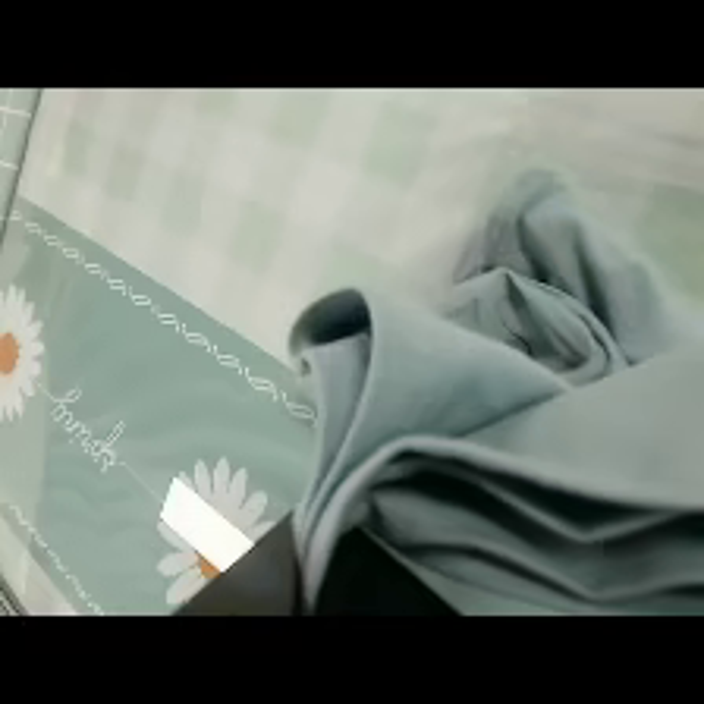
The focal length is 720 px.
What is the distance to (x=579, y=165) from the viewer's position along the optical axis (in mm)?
323

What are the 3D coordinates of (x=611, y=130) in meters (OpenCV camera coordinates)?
(0.133, -0.114, 0.315)

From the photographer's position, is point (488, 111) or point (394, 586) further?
point (488, 111)

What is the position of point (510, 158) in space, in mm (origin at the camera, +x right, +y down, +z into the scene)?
(98, -111, 344)

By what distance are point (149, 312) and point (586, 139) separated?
32.0 cm

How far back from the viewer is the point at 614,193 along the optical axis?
312 mm

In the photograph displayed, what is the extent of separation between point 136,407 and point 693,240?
0.38 metres

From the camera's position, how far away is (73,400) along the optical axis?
0.59 metres

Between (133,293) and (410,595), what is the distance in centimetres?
44.5

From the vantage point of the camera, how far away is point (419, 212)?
378 mm

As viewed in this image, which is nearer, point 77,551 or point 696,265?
point 696,265

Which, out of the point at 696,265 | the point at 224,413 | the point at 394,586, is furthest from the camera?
the point at 224,413

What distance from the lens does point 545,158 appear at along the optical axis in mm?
333

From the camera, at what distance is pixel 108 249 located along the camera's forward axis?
56.9 cm

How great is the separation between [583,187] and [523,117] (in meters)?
0.05

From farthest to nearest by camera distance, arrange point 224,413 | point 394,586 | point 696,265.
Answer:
point 224,413 > point 696,265 > point 394,586

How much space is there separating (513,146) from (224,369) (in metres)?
0.22

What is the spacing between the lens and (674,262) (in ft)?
0.97

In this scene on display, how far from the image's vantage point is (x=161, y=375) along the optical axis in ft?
1.68

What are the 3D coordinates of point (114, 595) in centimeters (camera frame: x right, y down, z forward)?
(-14.2, 15.2, 53.4)

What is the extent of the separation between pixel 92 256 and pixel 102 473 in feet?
0.57

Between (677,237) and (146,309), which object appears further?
(146,309)

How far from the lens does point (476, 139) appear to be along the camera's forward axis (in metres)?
0.36
